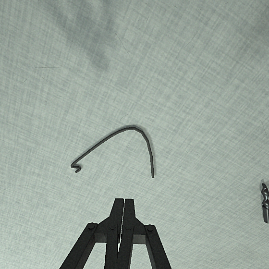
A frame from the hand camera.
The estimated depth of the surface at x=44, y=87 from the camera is 200 millimetres.
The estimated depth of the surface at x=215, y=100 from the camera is 198 millimetres.
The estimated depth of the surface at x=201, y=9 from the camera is 160 millimetres.
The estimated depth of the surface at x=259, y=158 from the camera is 230 millimetres.
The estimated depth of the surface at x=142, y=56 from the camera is 180 millimetres.
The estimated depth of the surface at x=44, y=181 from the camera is 267 millimetres.
